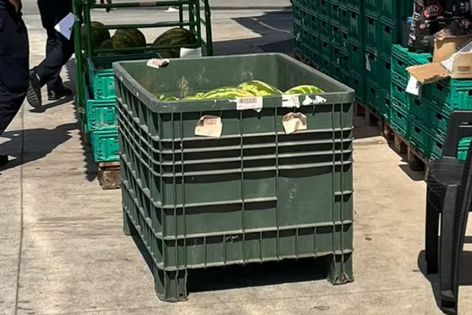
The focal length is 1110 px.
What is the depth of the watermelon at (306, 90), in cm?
534.4
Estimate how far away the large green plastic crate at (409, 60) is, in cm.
710.9
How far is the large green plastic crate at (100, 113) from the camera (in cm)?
692.2
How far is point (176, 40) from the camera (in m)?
7.738
